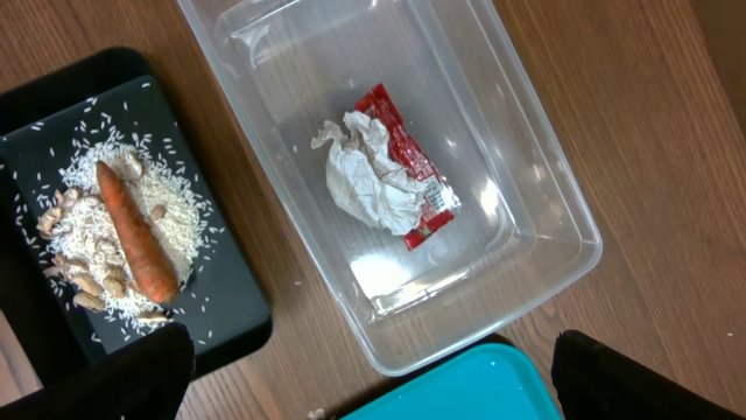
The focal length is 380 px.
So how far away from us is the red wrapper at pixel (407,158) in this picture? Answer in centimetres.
About 30 centimetres.
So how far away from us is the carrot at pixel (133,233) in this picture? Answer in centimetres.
About 31 centimetres.
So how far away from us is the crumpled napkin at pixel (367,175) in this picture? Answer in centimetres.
About 29 centimetres.
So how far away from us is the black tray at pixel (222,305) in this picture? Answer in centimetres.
About 35 centimetres.
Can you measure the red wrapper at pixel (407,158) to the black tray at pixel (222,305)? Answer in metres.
0.22 metres or so.
